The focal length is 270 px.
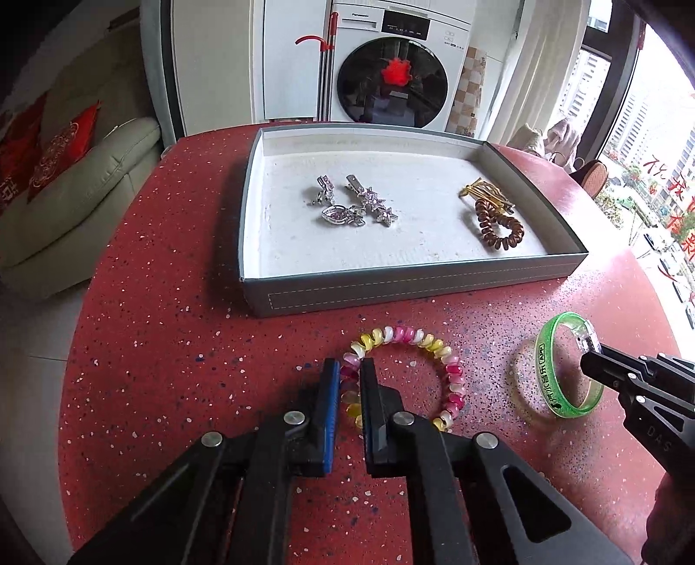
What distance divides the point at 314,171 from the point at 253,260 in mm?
136

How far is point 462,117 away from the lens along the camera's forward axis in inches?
41.93

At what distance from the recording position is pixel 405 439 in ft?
0.23

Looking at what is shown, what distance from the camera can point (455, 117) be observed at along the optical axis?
42.19 inches

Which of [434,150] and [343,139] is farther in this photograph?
[434,150]

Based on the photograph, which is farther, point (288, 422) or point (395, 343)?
point (395, 343)

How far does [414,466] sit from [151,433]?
143mm

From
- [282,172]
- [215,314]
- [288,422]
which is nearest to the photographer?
[288,422]

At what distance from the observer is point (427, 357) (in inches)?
5.90

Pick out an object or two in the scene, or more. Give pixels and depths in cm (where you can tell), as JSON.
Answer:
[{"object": "sofa", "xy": [65, 209]}, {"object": "grey tray", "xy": [417, 290], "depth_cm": 16.1}, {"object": "washing machine", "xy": [393, 74], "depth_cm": 83.6}, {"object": "pink-and-yellow coil bracelet", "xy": [435, 348]}, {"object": "green wristband", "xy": [547, 370], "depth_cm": 12.6}, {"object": "brown coil hair tie", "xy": [500, 228]}]

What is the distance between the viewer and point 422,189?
0.24 meters

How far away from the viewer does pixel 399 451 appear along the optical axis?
67 mm

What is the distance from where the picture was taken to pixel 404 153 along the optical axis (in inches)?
11.43

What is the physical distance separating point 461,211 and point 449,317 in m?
0.12

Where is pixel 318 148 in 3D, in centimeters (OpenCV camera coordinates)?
(-3.7, -16.8, 26.9)

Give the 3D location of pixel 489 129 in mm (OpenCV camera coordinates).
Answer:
(758, -918, 1108)

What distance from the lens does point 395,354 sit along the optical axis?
14.9 centimetres

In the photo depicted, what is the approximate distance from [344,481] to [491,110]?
1.68 m
